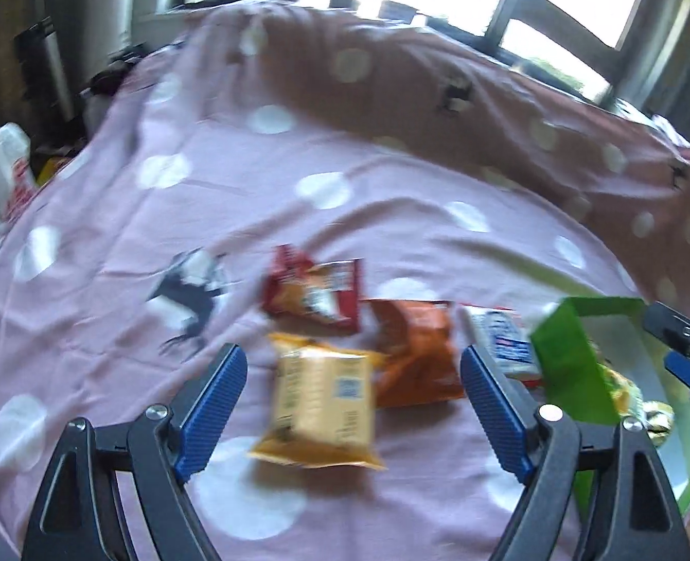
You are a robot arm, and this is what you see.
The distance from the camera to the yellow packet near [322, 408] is 18.0cm.
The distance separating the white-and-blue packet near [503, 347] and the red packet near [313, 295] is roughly 17.6cm.
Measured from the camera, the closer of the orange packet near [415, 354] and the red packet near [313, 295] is the orange packet.
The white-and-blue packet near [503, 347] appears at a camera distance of 25.7cm.
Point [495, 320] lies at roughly 27.8cm from the camera.
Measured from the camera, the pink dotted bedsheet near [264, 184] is 33.8cm away.
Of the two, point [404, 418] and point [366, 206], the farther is point [366, 206].
